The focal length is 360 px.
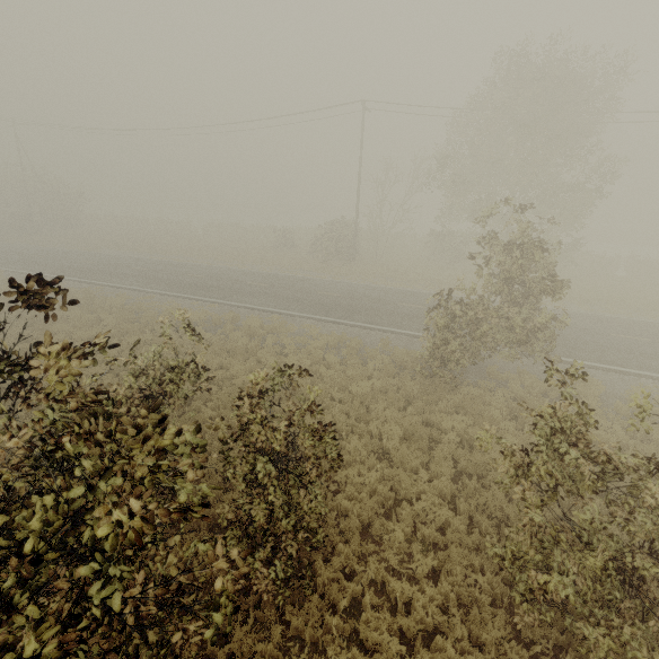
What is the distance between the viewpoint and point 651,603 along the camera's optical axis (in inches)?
199

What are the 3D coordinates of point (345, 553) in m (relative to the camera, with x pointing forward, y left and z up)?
(7.05, -0.31, -4.30)

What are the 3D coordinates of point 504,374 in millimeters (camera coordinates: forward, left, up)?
(13861, -6654, -1674)

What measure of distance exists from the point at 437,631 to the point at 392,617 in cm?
84

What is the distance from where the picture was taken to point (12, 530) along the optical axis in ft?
9.30

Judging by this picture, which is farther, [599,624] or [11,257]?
[11,257]

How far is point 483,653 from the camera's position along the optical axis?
19.0 feet

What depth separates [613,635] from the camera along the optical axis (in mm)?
5025

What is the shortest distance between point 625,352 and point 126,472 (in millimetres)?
18814

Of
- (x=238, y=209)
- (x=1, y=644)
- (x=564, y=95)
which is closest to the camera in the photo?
(x=1, y=644)

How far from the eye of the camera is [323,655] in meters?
5.73

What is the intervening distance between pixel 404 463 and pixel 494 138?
2517 centimetres

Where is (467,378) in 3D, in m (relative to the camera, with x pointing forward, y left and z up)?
(13.54, -5.12, -1.81)

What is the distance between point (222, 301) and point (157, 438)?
710 inches

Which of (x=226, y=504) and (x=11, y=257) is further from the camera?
(x=11, y=257)

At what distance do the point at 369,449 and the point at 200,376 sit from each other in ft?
16.2

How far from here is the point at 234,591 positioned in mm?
3063

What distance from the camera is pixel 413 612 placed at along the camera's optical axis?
631 cm

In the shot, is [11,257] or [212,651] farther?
[11,257]

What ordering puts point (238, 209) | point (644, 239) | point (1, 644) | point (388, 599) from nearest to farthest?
point (1, 644) < point (388, 599) < point (644, 239) < point (238, 209)

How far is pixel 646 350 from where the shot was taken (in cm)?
1561

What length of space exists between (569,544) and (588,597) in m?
0.74
